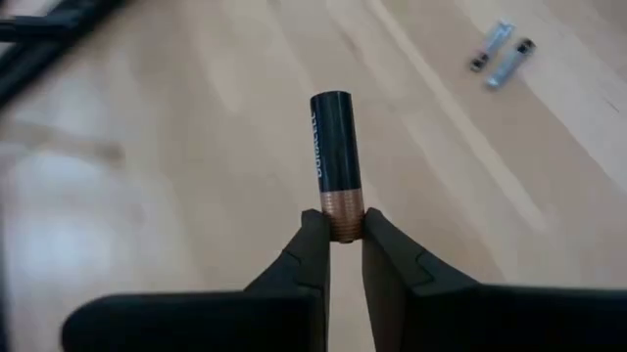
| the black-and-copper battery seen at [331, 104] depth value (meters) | 0.10 |
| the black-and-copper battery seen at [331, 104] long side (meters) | 0.05 |
